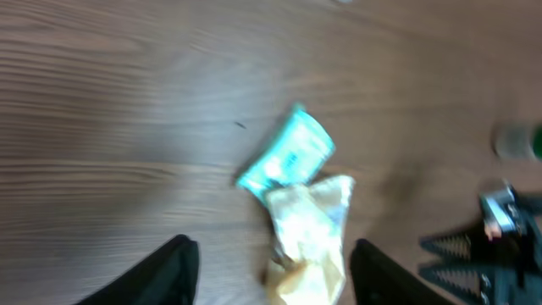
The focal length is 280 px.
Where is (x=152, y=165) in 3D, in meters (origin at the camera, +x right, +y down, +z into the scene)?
(-0.127, 0.014, 0.291)

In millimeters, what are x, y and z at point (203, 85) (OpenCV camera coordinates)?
(-76, -75, 305)

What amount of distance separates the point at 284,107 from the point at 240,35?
98 mm

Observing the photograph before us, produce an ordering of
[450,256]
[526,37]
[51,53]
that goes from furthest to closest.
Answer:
[526,37] > [450,256] > [51,53]

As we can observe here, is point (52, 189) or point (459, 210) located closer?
point (52, 189)

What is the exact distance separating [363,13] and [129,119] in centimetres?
33.5

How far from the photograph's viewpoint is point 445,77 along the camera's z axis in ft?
1.507

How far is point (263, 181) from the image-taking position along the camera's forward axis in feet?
1.043

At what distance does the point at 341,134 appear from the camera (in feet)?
1.257

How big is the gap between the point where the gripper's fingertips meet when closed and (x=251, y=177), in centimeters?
21.9

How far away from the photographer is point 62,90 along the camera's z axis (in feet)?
0.837

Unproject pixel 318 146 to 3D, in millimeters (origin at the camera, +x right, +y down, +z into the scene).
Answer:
(59, -8, 344)

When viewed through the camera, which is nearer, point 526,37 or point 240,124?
point 240,124

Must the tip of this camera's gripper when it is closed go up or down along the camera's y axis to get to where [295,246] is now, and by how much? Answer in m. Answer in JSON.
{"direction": "down", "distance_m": 0.074}

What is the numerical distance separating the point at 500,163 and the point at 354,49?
16.07 inches

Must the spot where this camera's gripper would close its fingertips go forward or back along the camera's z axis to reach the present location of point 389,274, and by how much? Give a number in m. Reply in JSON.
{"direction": "back", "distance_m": 0.028}

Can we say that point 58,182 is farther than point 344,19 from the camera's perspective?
No

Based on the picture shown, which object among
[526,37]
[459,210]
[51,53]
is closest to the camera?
[51,53]

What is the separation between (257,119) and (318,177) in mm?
117

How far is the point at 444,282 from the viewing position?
30.9 centimetres

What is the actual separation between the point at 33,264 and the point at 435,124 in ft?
1.838

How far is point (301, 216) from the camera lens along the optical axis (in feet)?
1.026

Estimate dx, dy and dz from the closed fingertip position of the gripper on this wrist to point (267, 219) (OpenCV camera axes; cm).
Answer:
(-0.5, 5.0, 25.3)

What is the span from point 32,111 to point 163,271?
267mm

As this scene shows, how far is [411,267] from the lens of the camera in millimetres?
461

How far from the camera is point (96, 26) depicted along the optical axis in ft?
0.859

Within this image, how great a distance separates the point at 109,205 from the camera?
27.8 cm
